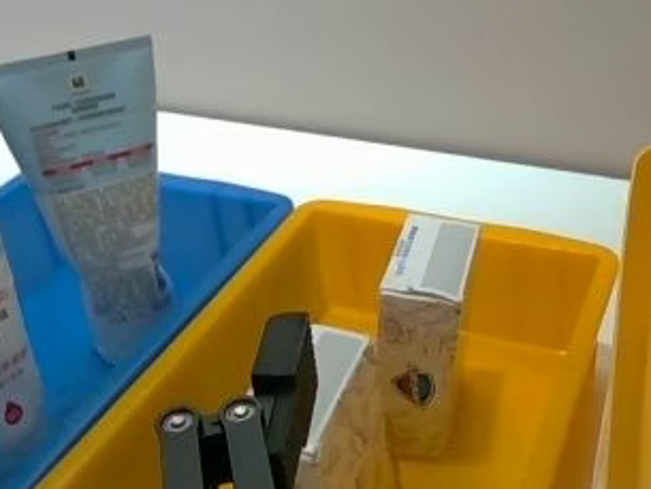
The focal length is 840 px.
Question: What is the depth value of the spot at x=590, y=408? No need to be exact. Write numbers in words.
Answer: Forty centimetres.

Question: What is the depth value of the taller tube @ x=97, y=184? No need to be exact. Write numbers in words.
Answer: Forty-one centimetres.

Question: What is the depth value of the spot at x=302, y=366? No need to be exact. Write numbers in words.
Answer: Seventeen centimetres.

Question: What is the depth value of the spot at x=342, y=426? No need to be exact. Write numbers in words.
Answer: Thirty centimetres.

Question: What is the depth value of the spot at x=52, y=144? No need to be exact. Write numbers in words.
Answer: Thirty-nine centimetres.

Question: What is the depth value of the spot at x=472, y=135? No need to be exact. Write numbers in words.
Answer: Sixty-four centimetres.

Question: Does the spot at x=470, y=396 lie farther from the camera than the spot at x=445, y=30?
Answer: No.

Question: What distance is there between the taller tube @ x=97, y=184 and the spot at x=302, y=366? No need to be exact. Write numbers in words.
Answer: Twenty-six centimetres.

